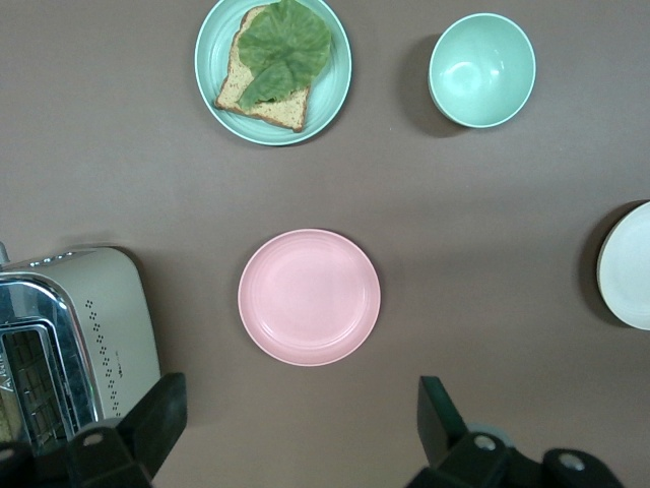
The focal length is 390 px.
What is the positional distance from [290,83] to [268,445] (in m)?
0.525

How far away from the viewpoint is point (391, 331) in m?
0.587

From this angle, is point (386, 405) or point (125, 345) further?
point (386, 405)

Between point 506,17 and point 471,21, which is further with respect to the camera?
point 506,17

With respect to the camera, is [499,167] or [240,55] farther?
[499,167]

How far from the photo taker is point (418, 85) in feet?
1.745

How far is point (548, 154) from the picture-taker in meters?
0.556

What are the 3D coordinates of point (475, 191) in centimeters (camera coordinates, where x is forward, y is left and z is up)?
(55.9, -21.0, 8.1)

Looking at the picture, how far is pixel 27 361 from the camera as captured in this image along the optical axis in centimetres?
40.8

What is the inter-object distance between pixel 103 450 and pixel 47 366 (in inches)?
16.27

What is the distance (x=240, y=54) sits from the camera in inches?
19.12

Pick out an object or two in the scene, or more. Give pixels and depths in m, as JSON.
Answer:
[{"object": "pink plate", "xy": [310, 297], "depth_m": 0.569}, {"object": "beige plate", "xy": [627, 266], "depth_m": 0.577}]

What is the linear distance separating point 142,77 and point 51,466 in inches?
20.66

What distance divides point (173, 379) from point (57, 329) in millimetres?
317

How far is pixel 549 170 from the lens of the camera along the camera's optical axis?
560 mm

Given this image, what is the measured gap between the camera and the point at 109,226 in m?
0.539

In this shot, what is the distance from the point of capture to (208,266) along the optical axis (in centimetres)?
55.6

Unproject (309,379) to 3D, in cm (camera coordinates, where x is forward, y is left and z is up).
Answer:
(59.2, 2.8, -19.8)
